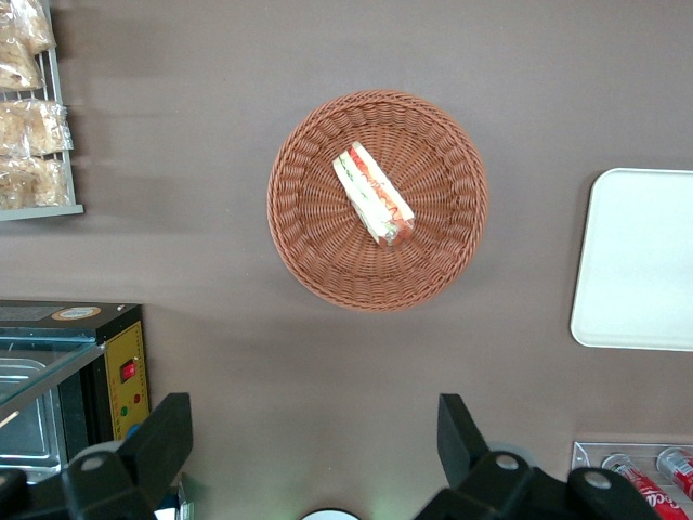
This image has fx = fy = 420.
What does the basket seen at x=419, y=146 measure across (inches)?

I'd say 11.4 inches.

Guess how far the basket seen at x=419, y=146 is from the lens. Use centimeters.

The camera is 58.1 centimeters from the basket seen at x=419, y=146.

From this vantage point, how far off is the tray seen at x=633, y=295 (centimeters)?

62.4 centimeters or so.

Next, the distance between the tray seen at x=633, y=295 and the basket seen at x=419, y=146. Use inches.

Just about 15.4 inches.

